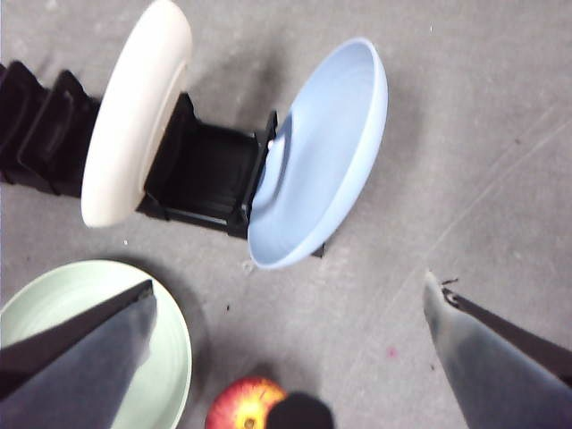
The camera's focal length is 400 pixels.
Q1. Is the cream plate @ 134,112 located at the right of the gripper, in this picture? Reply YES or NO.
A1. NO

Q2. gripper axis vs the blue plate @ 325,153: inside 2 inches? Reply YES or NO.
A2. YES

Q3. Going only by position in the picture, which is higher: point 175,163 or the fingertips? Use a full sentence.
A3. Point 175,163 is higher in the picture.

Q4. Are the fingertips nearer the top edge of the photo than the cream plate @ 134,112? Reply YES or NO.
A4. NO.

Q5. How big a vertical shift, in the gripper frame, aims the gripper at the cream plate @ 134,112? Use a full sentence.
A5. To bring the jaws onto the cream plate @ 134,112 vertically in the wrist view, the gripper should travel 1.5 inches up.

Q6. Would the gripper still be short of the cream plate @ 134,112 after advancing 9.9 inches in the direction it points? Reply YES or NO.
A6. NO

